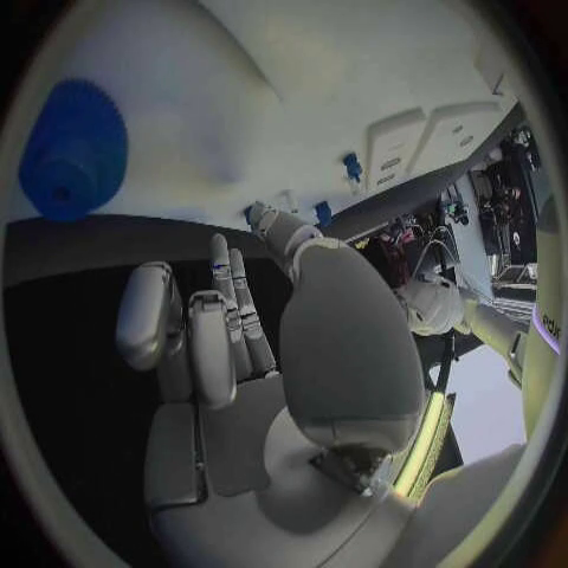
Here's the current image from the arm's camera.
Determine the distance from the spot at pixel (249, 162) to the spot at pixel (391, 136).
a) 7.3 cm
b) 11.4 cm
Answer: b
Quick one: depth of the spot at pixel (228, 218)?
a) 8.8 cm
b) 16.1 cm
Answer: b
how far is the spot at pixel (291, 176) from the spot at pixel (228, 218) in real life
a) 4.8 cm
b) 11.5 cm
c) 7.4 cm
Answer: c
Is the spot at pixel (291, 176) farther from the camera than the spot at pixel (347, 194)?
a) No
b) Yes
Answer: a
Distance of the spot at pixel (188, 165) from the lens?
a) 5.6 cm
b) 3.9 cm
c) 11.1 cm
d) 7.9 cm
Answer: d
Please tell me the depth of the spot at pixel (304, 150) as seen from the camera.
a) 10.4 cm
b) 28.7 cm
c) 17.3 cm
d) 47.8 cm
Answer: a
